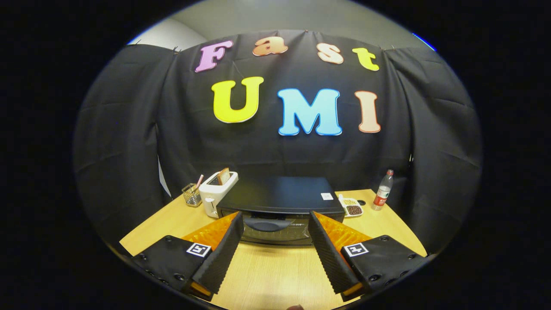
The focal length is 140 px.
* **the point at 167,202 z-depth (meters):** 0.82
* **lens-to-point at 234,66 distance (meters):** 0.73
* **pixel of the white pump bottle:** Not in view
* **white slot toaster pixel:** 217,189
